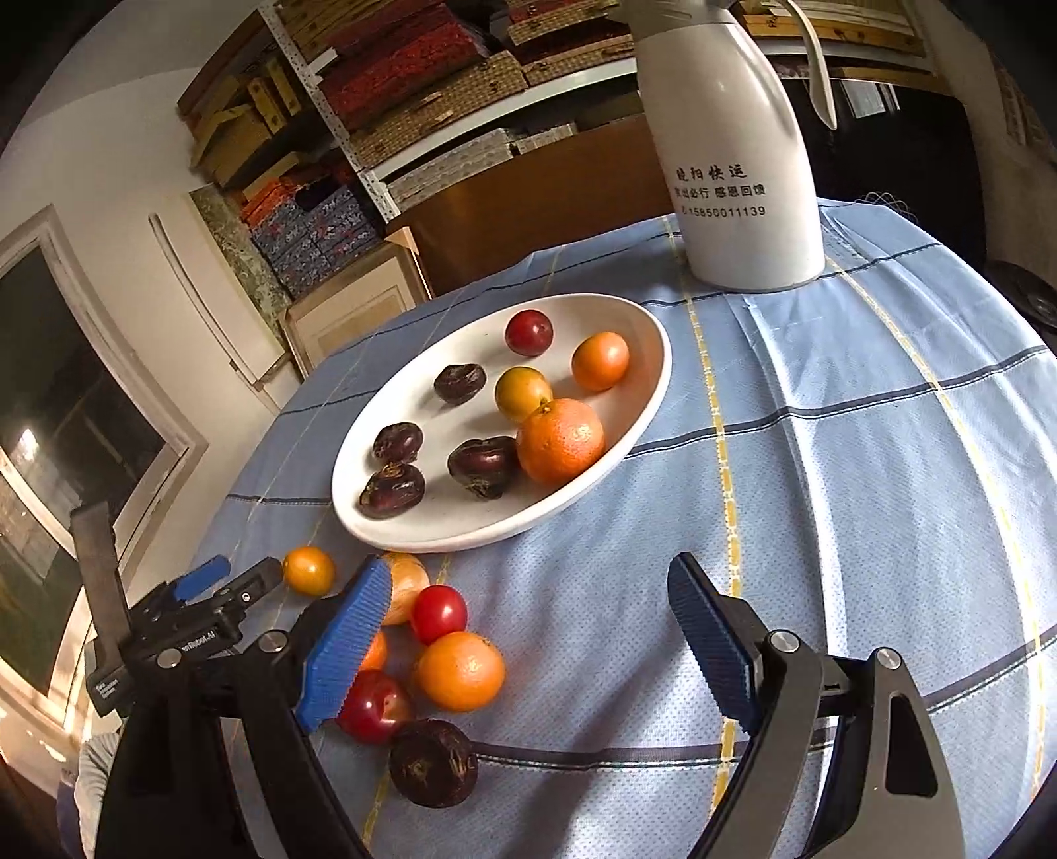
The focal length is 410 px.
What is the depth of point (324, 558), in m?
0.237
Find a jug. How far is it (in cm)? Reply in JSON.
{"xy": [699, 123], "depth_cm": 21.4}
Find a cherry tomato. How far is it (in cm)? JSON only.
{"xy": [438, 612], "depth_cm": 17.8}
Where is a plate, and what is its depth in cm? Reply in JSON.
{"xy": [449, 520], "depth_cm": 23.9}
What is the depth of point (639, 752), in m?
0.117
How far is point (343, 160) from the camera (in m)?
1.092
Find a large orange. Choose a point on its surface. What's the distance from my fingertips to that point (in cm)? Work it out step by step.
Where the fingertips would meet: at (534, 561), depth ~ 12.9 cm
Large orange: at (563, 437), depth ~ 19.6 cm
Forward = object depth - fingertip depth = 19.6 - 12.9 = 6.7 cm
Right of the fingertips ~ 1.4 cm
Down from the fingertips ~ -4.3 cm
Total distance = sqrt(forward**2 + right**2 + down**2) = sqrt(6.7**2 + 1.4**2 + (-4.3)**2) = 8.1 cm
